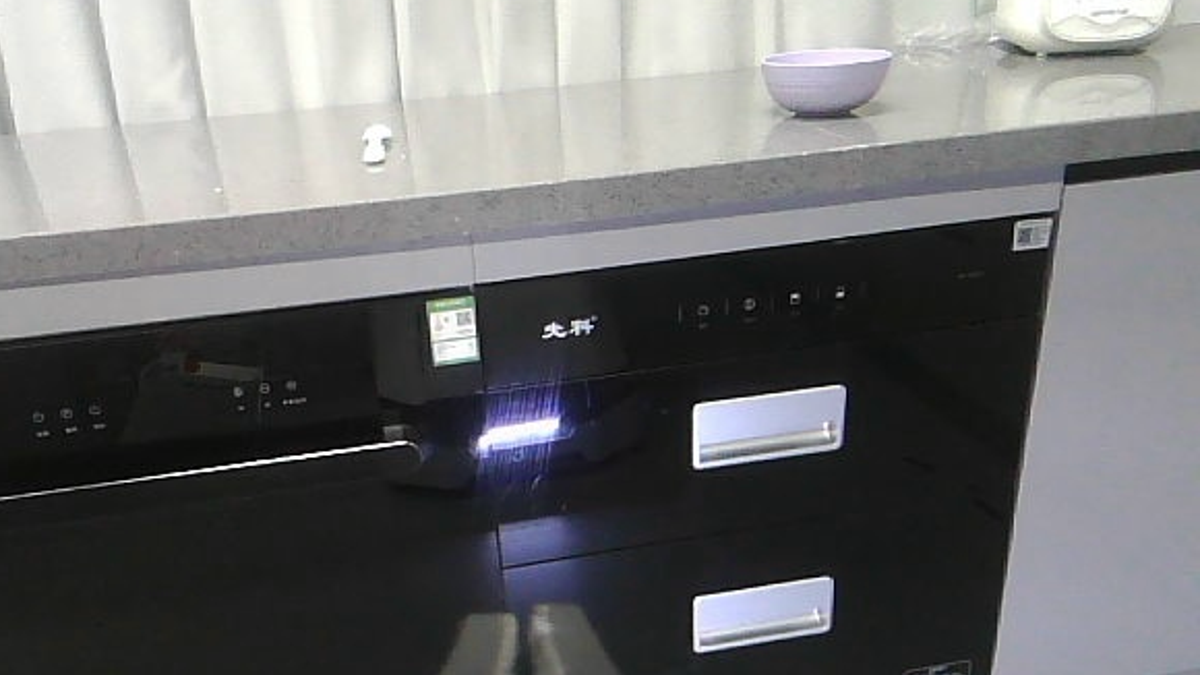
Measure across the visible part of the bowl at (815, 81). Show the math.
Real size ≈ 11.3 cm
Edges: (766, 81), (882, 81)
Apparent size = 882 − 766 = 116 px
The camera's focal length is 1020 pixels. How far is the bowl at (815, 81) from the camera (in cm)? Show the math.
Distance from the camera = focal length × real size / apparent size = 1020 × 11.3 / 116 = 99.4 cm
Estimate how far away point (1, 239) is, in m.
0.84
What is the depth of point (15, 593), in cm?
96.7
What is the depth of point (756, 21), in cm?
149.1
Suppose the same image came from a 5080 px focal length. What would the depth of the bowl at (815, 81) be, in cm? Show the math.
Distance from the camera = focal length × real size / apparent size = 5080 × 11.3 / 116 = 494.9 cm
